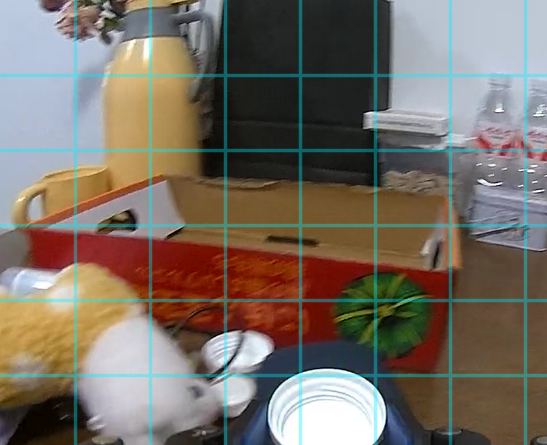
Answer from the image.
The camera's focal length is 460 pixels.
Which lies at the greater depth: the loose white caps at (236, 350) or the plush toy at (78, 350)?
the loose white caps
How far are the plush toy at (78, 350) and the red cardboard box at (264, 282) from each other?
approx. 123 millimeters
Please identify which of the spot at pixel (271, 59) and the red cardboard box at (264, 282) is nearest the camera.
the red cardboard box at (264, 282)
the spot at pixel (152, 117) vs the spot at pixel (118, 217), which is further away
the spot at pixel (152, 117)
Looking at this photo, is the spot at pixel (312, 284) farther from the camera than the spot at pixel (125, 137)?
no
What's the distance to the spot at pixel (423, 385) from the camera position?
approx. 255 millimeters
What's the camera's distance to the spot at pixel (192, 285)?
approx. 300 millimeters
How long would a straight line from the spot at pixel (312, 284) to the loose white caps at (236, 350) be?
approx. 59 millimeters
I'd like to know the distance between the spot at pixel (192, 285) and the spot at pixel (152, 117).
approx. 349 millimeters
